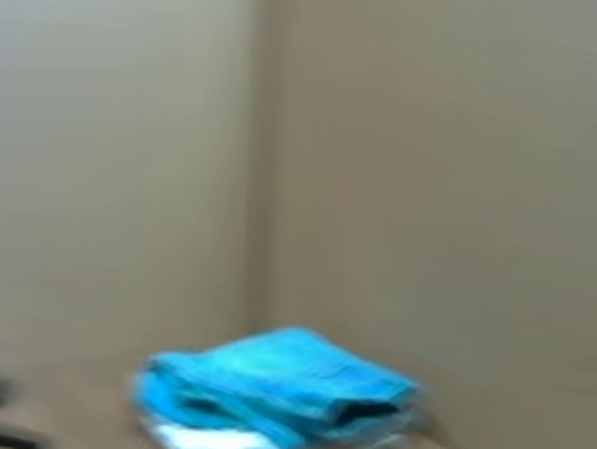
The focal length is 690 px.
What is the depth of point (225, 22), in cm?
105.7
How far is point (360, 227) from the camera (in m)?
0.942
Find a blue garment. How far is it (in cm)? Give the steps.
Position in the image: (280, 384)
Opposite edges: (160, 355), (403, 419)
Size in the image = √((403 - 160)² + (419 - 355)²) = 251 px
Physical size ≈ 30.3 cm
Depth = focal length × physical size / size in the image = 690 × 30.3 / 251 = 83.3 cm
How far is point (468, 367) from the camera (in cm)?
81.9
